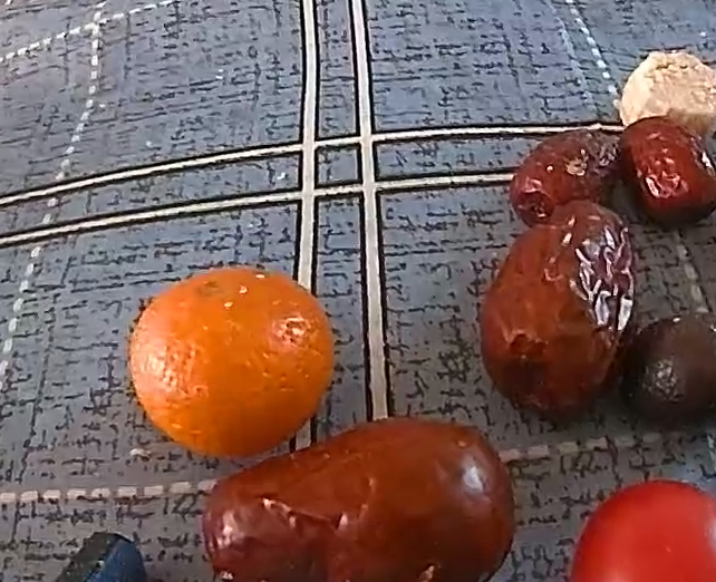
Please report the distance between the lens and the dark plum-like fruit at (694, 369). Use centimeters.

10.6

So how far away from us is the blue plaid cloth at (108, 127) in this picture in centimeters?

18.7

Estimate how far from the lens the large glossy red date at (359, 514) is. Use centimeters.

8.9

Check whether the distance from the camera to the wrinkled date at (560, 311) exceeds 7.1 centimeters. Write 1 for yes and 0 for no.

1

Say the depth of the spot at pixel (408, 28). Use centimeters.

19.6

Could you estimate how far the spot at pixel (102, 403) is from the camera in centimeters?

13.3

